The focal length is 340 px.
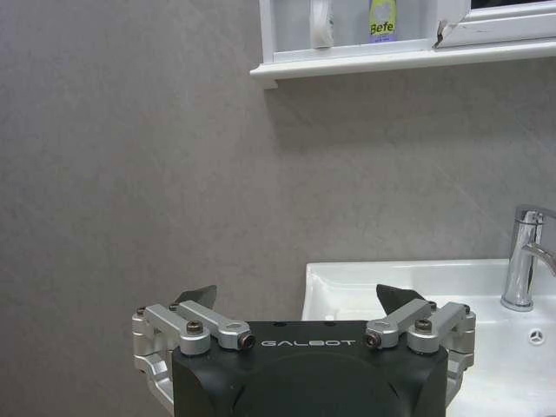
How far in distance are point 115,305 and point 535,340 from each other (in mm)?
880

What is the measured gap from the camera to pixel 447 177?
26.48 inches

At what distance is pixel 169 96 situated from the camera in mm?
707

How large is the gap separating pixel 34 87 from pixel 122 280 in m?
0.470

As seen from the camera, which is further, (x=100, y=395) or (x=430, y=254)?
(x=100, y=395)

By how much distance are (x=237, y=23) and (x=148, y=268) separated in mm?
567

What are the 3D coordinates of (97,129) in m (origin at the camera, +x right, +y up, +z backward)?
(-0.397, 0.185, -0.739)

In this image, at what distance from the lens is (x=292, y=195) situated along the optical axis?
28.26 inches

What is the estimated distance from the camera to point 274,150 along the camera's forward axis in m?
0.704

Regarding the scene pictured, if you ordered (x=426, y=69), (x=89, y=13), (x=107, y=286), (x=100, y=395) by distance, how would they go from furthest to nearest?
(x=100, y=395)
(x=107, y=286)
(x=89, y=13)
(x=426, y=69)

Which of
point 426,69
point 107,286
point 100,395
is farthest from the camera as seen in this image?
point 100,395

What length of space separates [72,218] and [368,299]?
0.691 metres

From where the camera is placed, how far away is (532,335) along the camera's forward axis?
585 mm

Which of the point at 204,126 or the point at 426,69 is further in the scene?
the point at 204,126

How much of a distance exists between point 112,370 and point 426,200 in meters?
0.865

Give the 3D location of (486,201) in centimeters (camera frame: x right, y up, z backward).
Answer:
(41.3, 2.3, -67.4)

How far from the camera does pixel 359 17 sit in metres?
0.632

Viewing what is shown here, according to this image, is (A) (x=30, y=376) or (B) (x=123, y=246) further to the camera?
(A) (x=30, y=376)

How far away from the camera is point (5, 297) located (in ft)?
2.827

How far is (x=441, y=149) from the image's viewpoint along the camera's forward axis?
0.664 meters

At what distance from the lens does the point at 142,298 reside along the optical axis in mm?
816

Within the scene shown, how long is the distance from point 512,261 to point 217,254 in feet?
1.916

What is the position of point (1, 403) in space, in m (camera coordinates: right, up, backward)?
(-0.771, -0.526, -0.939)
